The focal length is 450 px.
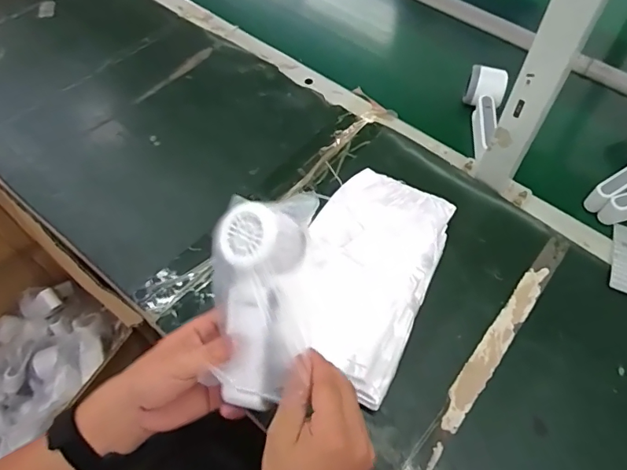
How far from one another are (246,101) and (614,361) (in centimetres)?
59.3

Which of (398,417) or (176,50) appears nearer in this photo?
(398,417)

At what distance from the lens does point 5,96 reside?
0.717 meters

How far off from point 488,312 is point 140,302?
40.3cm

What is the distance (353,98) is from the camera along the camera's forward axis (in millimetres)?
703

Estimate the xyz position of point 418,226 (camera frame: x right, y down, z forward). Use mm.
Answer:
(124, -10, 518)

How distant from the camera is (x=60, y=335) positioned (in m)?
0.907

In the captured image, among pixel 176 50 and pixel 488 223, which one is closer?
pixel 488 223

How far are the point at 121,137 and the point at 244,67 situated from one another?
0.220 metres

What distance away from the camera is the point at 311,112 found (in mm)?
685

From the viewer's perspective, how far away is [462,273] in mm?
535

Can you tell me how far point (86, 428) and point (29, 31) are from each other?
732 millimetres

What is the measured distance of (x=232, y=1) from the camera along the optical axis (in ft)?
7.196

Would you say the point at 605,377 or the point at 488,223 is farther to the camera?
the point at 488,223

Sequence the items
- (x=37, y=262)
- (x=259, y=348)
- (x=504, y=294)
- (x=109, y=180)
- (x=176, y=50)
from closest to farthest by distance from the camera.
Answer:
1. (x=259, y=348)
2. (x=504, y=294)
3. (x=109, y=180)
4. (x=176, y=50)
5. (x=37, y=262)

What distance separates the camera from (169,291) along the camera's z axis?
537mm

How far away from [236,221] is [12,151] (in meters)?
0.460

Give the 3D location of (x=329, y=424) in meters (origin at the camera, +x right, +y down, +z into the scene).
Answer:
(0.012, 0.135, 0.319)

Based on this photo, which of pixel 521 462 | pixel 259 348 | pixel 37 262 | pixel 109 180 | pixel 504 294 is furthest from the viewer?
pixel 37 262

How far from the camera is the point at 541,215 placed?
0.569 m

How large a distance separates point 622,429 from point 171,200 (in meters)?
0.595

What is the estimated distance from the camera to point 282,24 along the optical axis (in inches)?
90.60

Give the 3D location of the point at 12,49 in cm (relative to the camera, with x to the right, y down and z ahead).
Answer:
(-49.7, -30.8, 78.3)
